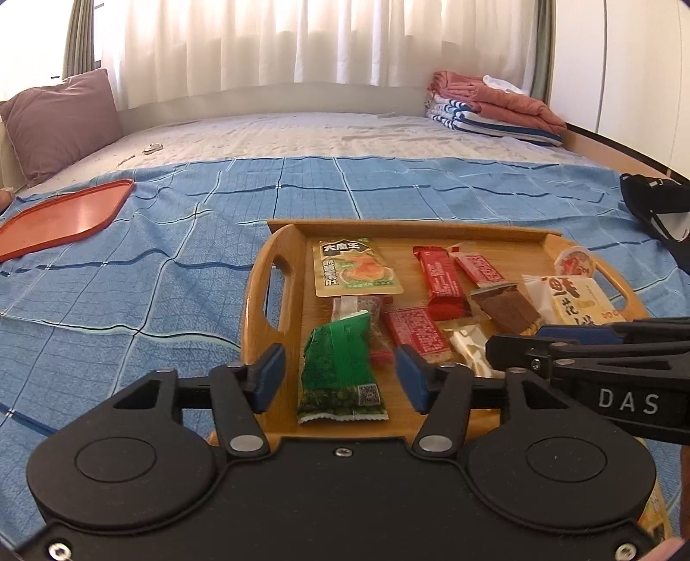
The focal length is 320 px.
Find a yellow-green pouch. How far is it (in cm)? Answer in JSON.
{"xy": [356, 268], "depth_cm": 27.8}
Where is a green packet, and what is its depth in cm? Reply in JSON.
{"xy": [341, 371], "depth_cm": 17.7}
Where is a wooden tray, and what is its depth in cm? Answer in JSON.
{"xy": [259, 302], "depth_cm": 20.8}
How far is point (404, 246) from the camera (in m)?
0.34
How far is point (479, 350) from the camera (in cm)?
19.9
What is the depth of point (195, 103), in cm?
123.4
